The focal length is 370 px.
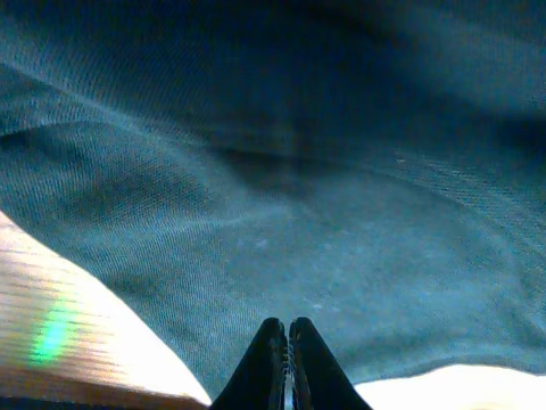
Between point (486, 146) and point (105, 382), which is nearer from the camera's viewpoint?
point (486, 146)

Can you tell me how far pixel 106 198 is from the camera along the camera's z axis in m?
0.114

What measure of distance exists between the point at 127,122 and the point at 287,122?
4.3cm

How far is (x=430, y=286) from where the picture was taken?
0.133 m

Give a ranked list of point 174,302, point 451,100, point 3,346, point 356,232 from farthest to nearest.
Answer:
1. point 3,346
2. point 174,302
3. point 356,232
4. point 451,100

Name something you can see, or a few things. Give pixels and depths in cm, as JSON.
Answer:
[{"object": "dark cloth", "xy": [317, 205], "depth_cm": 11.7}]

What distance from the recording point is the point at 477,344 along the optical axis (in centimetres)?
15.2

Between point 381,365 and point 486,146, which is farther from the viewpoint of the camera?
point 381,365

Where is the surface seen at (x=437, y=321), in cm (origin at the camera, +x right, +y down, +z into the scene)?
(6.6, 4.7, 14.5)

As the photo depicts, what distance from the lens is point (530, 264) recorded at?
0.412 feet

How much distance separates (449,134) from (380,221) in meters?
0.034

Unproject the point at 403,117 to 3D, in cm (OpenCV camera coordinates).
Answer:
(3.6, -2.4, 10.0)

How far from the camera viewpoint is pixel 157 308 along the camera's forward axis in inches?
5.71

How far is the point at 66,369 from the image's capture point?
0.180 m

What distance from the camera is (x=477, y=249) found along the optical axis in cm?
12.3

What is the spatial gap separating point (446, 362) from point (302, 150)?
12.3cm

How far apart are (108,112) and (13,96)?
2.4cm

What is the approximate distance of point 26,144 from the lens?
105 mm
